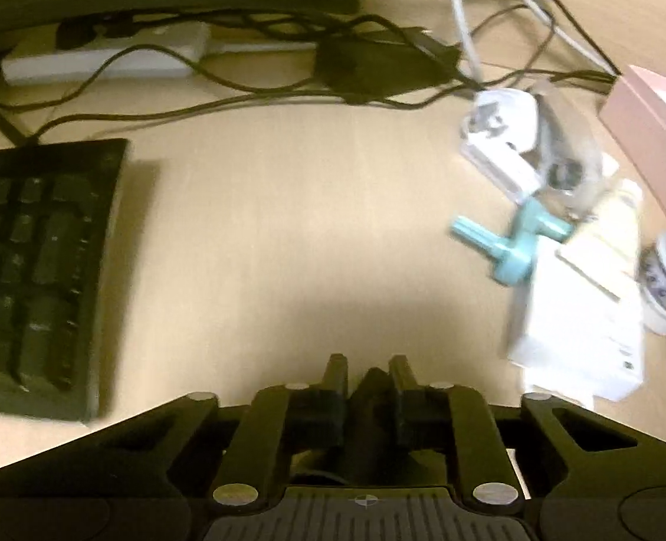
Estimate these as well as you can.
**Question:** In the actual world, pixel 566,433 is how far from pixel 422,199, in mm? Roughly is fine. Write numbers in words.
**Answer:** one hundred ninety-six millimetres

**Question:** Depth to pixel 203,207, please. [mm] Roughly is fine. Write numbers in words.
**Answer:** two hundred thirty millimetres

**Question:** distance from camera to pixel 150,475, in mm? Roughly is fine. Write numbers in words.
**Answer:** sixty-three millimetres

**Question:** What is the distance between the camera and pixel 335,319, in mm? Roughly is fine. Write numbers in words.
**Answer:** two hundred millimetres

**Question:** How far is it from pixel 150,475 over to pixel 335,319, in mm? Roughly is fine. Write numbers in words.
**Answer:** one hundred forty-one millimetres

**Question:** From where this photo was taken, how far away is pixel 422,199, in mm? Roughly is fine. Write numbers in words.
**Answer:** two hundred fifty-three millimetres

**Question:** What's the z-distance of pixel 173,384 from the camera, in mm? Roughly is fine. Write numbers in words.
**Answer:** one hundred seventy-two millimetres

